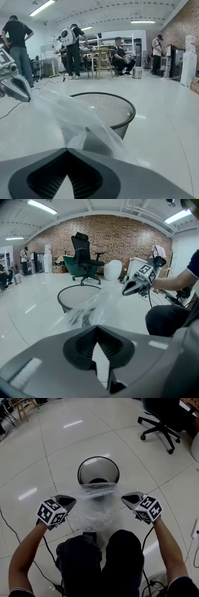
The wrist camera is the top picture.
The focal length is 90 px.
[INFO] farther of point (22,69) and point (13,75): point (22,69)
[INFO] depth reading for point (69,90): 4.6 ft
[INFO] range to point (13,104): 2.8 ft
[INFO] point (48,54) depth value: 9.3 ft
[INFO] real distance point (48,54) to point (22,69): 5.3 ft
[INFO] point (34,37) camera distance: 9.9 ft
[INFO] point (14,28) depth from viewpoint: 3.5 ft
